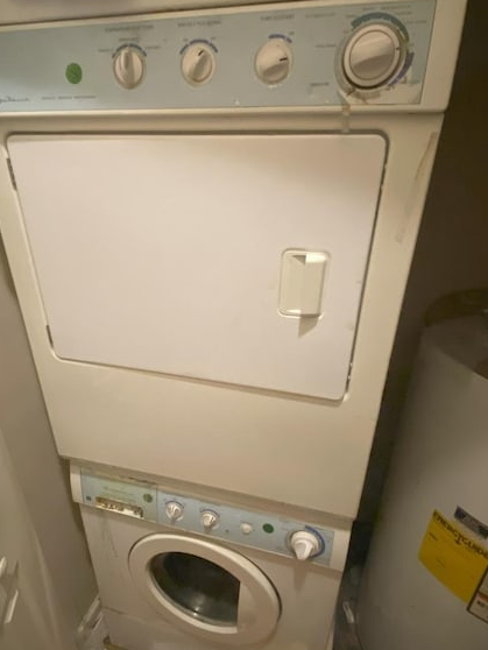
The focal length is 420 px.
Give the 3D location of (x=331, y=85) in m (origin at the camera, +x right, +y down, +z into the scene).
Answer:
(0.10, -0.29, 0.52)

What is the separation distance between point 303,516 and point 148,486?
36cm

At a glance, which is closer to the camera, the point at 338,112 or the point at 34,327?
the point at 338,112

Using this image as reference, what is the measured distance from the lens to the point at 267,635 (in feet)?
3.71

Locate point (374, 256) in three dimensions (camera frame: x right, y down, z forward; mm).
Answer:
(180, -96, 609)

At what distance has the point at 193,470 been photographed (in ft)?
2.93

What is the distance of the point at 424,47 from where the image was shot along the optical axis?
1.58 ft

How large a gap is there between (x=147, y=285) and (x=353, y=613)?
134 centimetres

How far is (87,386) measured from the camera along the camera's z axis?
33.5 inches

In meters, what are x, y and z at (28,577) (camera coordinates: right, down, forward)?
(-0.49, 0.57, 0.93)

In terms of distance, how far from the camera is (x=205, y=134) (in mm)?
585

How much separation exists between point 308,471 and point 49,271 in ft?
1.99

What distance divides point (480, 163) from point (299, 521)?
1.03 meters

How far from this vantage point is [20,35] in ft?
1.85

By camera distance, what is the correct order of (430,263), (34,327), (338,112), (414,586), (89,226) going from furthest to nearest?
(430,263)
(414,586)
(34,327)
(89,226)
(338,112)

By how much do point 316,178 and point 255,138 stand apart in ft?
0.32

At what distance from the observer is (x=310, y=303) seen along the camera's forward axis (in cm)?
65

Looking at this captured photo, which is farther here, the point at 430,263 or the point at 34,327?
the point at 430,263

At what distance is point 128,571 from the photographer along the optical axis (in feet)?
3.83

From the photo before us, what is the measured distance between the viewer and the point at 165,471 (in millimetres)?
916

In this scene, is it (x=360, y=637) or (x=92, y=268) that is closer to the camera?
(x=92, y=268)

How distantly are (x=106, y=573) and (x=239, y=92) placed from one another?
128 cm

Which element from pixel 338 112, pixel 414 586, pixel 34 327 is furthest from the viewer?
pixel 414 586
